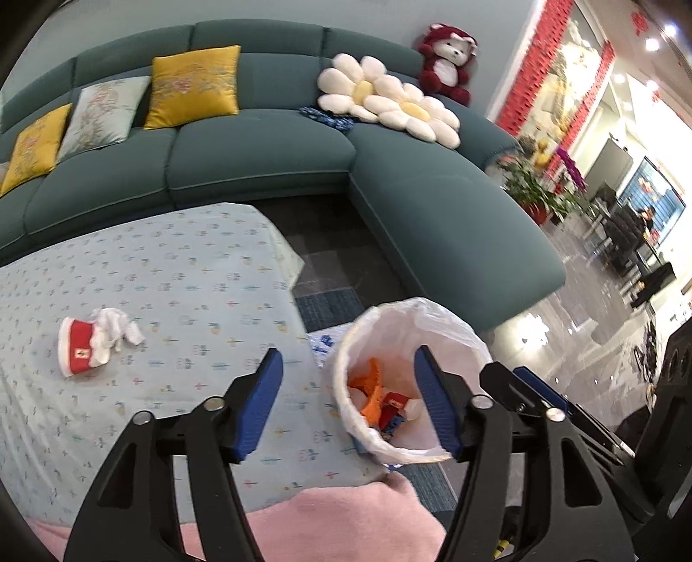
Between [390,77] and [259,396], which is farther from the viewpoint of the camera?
[390,77]

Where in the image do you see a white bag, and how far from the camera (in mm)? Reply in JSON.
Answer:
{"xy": [437, 329], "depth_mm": 403}

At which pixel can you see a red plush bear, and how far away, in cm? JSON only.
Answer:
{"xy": [448, 63], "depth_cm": 125.3}

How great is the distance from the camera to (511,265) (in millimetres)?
689

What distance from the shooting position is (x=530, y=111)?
1.347m

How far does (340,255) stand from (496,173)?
1333mm

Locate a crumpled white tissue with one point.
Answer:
(119, 331)

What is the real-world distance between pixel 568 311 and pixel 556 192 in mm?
1133

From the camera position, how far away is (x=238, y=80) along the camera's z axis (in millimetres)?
924

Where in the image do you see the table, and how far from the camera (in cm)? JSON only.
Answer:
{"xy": [173, 281], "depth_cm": 36.7}

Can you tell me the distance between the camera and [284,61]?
39.34 inches

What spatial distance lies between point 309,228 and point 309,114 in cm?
53.1

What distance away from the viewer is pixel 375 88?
117.8cm

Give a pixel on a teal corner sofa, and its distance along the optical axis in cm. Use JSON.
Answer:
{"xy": [260, 160], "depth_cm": 81.0}

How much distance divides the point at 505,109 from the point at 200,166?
183.8 centimetres

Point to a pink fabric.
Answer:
(346, 515)

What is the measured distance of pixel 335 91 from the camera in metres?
1.127

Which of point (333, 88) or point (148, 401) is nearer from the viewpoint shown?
point (148, 401)

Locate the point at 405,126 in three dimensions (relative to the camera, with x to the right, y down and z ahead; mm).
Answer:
(282, -748, 1118)

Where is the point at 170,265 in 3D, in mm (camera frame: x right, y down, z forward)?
(-302, -26, 383)

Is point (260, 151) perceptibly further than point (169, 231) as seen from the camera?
Yes

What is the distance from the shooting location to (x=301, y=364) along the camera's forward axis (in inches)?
13.45

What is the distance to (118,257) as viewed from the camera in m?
0.361
